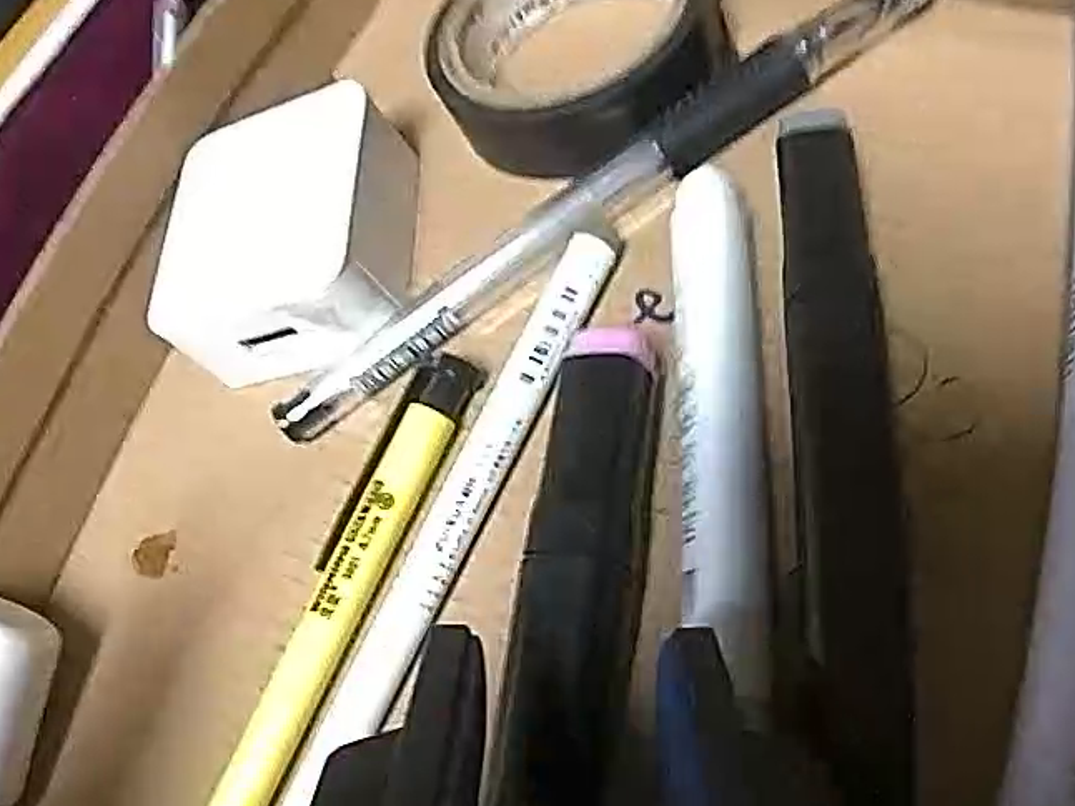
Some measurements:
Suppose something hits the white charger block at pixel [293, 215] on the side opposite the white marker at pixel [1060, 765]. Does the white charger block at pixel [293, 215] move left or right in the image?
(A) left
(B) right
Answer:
B
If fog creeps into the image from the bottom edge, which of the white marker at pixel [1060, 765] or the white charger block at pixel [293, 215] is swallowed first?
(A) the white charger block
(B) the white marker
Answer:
B
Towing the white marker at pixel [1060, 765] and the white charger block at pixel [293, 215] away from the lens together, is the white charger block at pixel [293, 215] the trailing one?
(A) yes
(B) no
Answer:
B
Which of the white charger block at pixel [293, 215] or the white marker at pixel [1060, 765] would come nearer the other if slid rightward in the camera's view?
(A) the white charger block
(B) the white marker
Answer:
A
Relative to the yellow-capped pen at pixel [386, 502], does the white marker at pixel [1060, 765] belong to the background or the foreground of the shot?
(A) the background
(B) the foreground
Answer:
B
